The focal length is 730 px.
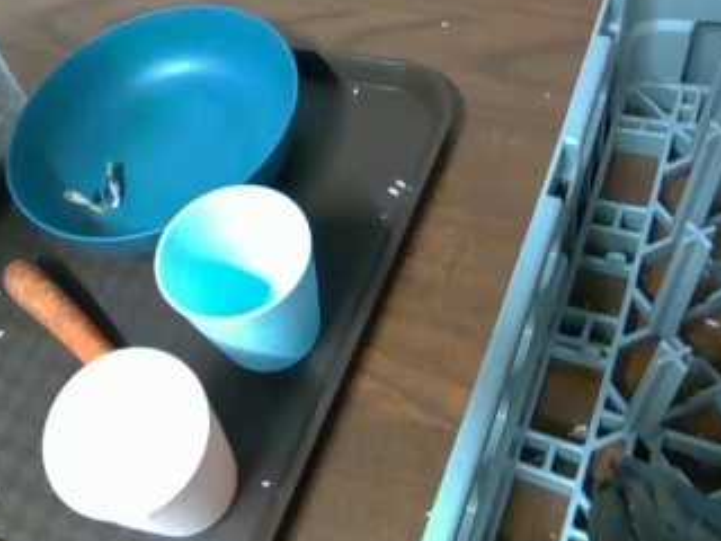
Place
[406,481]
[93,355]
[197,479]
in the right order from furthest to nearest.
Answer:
[93,355] > [406,481] > [197,479]

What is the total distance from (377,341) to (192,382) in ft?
0.398

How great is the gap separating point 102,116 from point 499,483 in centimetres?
36.3

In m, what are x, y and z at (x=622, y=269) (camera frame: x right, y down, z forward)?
(0.126, -0.001, 0.390)

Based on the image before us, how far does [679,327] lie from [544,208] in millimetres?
101

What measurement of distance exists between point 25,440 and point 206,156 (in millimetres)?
216

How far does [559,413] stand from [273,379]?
0.466 ft

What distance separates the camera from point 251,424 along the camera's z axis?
0.386 m

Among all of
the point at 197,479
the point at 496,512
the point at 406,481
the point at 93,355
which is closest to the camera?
the point at 197,479

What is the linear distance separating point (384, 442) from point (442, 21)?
302 mm

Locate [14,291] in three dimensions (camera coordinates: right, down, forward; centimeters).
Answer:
(-21.7, 1.4, 43.1)

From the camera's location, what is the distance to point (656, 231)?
1.324 feet

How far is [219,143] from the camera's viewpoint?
1.607 ft

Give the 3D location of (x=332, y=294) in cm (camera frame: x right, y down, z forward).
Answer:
(-1.8, 1.3, 42.0)

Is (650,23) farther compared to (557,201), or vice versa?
(650,23)

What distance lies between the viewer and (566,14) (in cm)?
50.8

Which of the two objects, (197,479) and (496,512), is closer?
(197,479)

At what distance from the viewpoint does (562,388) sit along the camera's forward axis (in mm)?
373

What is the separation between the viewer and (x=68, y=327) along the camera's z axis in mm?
410

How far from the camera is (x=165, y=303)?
17.04 inches

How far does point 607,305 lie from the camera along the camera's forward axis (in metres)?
0.388

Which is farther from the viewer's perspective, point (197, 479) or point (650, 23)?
point (650, 23)

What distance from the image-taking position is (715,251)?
1.305 feet
